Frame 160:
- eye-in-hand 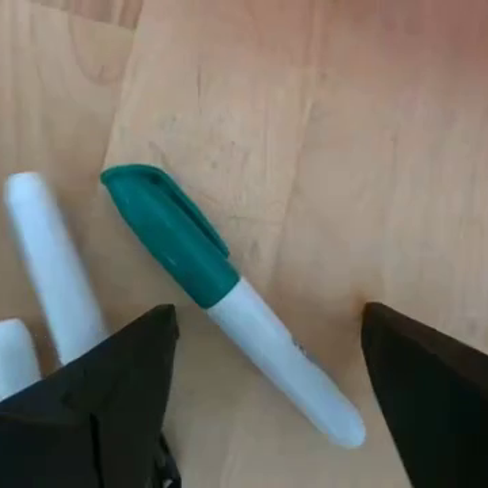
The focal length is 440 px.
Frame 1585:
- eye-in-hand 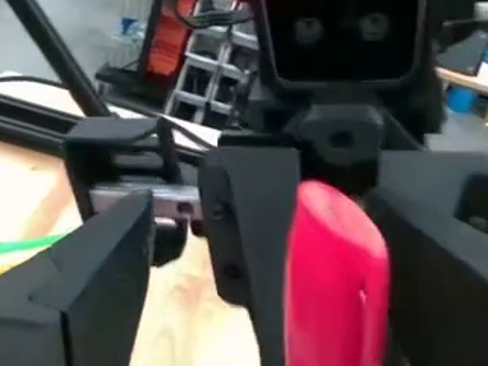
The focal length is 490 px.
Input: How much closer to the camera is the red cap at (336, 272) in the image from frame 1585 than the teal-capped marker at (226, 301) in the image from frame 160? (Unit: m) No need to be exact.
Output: 0.03m
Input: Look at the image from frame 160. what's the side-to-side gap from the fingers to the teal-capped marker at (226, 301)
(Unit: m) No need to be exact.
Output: left: 0.01m
